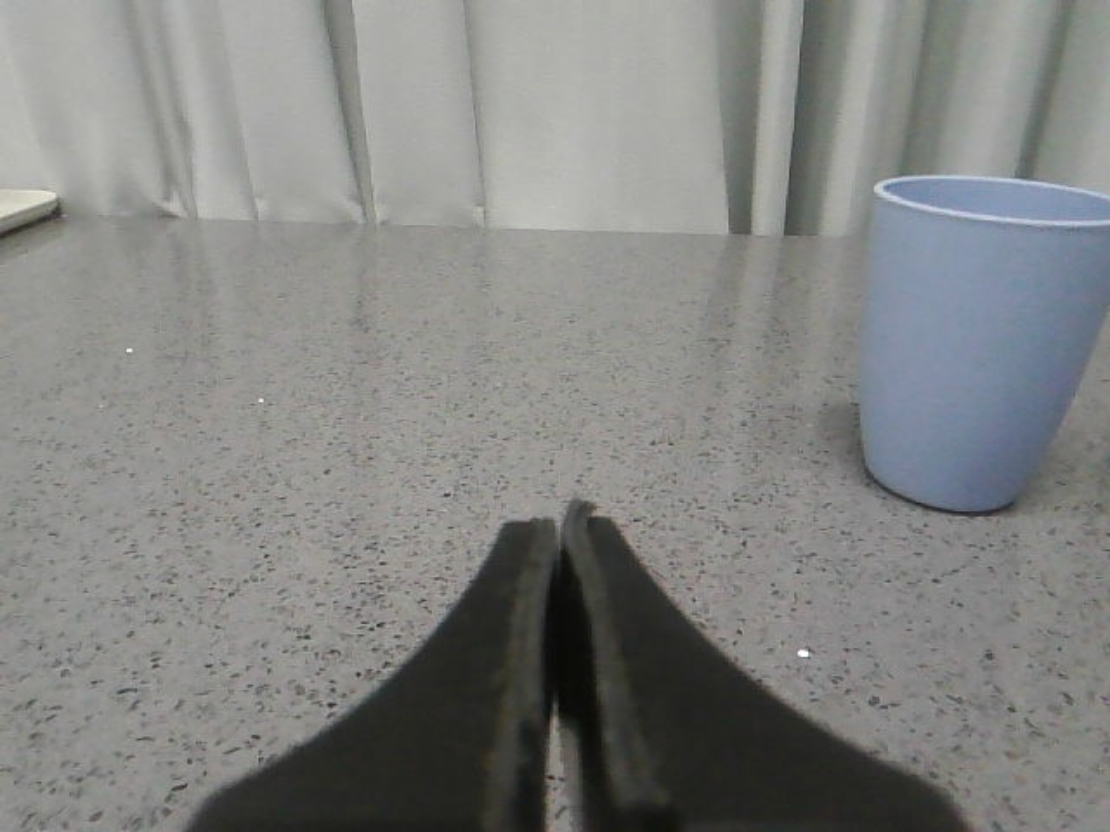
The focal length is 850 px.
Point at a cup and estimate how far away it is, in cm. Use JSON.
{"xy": [989, 269], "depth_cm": 25.3}
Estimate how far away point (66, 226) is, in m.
0.660
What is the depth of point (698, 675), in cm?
7.7
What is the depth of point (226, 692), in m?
0.214
